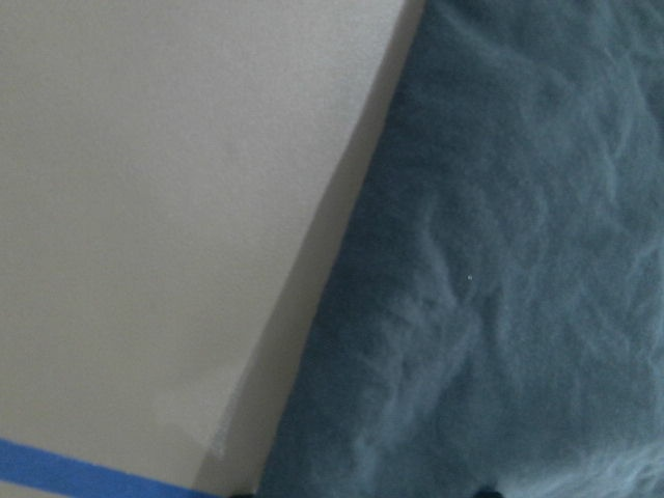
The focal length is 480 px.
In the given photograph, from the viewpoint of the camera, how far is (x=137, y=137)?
0.111 meters

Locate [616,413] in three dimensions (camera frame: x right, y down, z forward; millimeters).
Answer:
(110, 63, 187)

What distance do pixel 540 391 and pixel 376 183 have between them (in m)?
0.098

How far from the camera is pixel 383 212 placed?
13.7cm

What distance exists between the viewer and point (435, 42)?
0.134 m

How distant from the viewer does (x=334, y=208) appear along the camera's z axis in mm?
132

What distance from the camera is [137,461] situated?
12.3 centimetres

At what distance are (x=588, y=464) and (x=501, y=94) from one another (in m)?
0.141

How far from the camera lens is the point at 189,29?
0.111m

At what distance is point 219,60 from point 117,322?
6.7 cm

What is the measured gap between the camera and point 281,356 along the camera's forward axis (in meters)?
0.134

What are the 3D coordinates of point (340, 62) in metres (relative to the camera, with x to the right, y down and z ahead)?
(0.002, -0.049, 0.126)

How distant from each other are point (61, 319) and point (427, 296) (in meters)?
0.097

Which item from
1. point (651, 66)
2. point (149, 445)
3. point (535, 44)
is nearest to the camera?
point (149, 445)

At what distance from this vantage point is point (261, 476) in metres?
0.138

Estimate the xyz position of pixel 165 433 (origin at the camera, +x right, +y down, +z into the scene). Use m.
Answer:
(-0.043, 0.047, 0.125)

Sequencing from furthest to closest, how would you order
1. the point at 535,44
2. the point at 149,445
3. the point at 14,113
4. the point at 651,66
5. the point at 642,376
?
the point at 642,376
the point at 651,66
the point at 535,44
the point at 149,445
the point at 14,113

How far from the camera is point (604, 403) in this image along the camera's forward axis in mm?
183

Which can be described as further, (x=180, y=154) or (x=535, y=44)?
(x=535, y=44)

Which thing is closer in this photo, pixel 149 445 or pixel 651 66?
pixel 149 445

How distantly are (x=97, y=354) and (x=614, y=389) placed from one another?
0.594ft

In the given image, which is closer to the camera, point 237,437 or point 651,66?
point 237,437

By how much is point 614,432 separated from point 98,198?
7.83 inches
